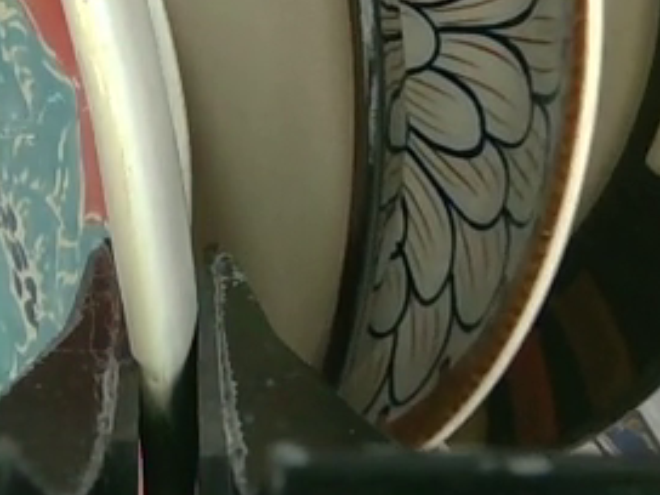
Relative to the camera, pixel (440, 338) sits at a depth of 7 inches.
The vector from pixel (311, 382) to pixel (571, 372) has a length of 4 inches.
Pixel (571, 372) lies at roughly 7 inches from the camera.
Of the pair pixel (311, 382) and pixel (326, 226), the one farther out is pixel (326, 226).
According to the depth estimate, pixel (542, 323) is 8 inches from the camera.
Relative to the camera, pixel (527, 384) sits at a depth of 8 inches.
